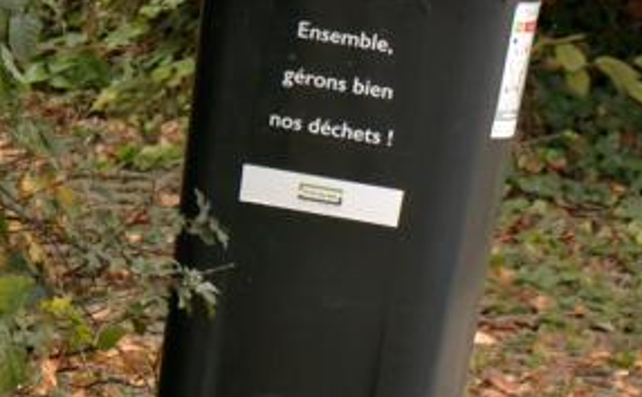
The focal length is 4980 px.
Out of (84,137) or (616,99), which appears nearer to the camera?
(84,137)

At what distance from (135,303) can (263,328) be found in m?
0.31

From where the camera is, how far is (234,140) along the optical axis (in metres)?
9.79

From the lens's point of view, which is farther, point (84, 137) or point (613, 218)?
point (613, 218)

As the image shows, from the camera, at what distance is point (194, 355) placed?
9956 mm

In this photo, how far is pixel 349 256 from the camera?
32.0 feet

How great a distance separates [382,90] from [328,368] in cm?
58

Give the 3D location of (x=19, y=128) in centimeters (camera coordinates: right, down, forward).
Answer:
(-58, -13, 960)

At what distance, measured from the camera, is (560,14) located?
909 inches

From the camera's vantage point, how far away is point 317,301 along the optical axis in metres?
9.79

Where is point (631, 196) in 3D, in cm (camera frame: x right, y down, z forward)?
(125, -1, 1999)

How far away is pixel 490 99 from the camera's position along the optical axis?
972 centimetres

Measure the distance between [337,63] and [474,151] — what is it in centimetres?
32

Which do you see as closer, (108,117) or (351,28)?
(351,28)

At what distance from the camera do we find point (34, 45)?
9.17 m

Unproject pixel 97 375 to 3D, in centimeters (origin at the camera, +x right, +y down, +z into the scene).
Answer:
(-51, 41, 1142)

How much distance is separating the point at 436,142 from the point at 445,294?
12.6 inches

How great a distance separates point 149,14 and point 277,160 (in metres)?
1.43

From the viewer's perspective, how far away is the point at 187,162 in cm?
993

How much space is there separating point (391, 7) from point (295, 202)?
44 centimetres

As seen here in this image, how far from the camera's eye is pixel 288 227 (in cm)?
977
